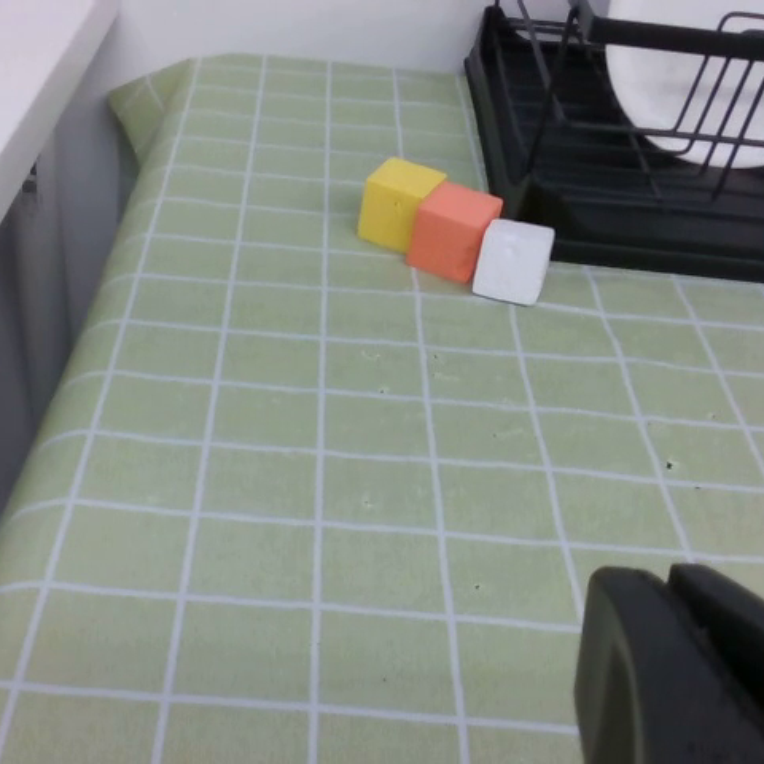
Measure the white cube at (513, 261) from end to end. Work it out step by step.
Actual size ≈ 3.9 cm
Endpoints: (505, 299), (522, 223)
Size in the image = √((522 − 505)² + (299 − 223)²) = 78 px
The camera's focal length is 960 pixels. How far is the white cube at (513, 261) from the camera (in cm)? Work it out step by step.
Depth = focal length × actual size / size in the image = 960 × 3.9 / 78 = 48.0 cm
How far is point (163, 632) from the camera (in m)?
0.33
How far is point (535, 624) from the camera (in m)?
0.34
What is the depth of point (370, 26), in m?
0.73
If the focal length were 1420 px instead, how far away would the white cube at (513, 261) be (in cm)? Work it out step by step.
Depth = focal length × actual size / size in the image = 1420 × 3.9 / 78 = 71.0 cm
